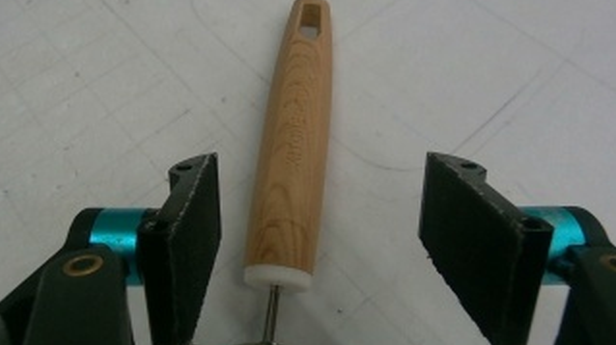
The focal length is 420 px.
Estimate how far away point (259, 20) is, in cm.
18.6
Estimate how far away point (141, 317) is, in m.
0.11
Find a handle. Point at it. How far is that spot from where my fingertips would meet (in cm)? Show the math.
Where the fingertips would meet: at (310, 193), depth: about 11.2 cm
Handle: at (288, 197), depth: about 12.6 cm
Forward = object depth - fingertip depth = 12.6 - 11.2 = 1.4 cm
Right of the fingertips: about -0.5 cm
Down from the fingertips: about 0.2 cm
Distance = sqrt(forward^2 + right^2 + down^2) = sqrt(1.4^2 + (-0.5)^2 + 0.2^2) = 1.5 cm
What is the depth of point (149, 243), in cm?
7.0
